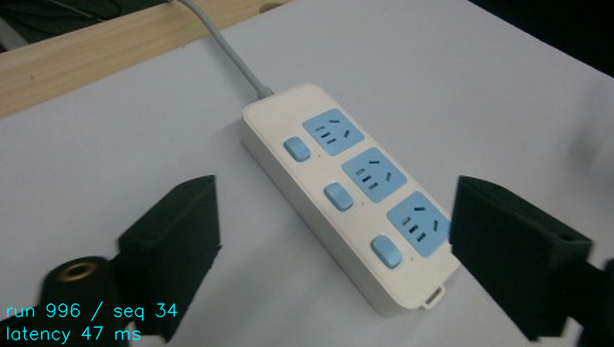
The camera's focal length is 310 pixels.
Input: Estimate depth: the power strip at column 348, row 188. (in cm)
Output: 19.6
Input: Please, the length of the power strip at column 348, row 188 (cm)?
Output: 17.5
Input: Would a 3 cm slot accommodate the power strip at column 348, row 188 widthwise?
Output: No.
